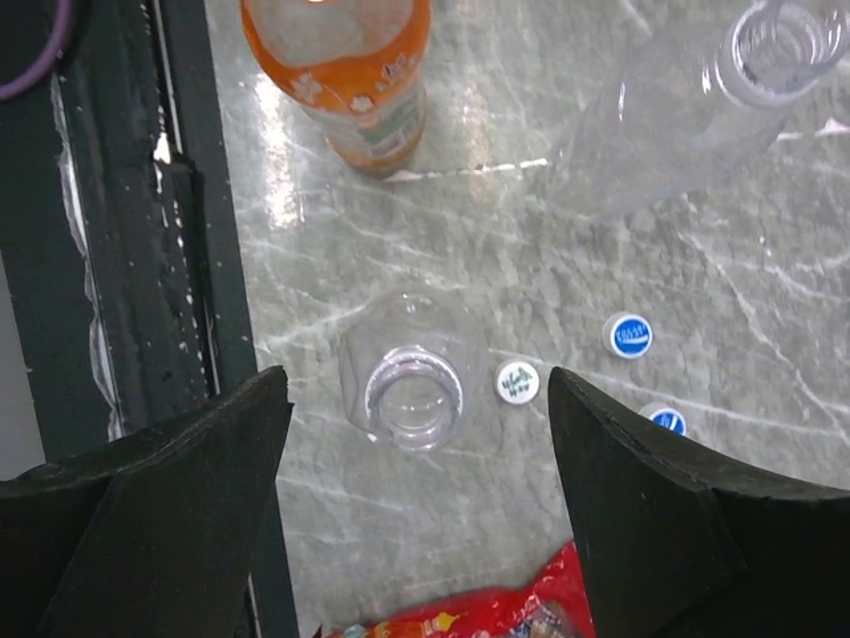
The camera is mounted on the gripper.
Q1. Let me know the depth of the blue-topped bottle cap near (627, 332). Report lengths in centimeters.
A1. around 35.2cm

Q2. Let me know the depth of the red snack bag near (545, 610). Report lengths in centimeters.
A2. around 35.6cm

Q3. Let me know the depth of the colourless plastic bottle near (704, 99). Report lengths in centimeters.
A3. around 17.6cm

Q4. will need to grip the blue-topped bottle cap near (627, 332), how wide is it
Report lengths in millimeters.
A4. around 32mm

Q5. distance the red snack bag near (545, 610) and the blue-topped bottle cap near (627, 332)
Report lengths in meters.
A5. around 0.199m

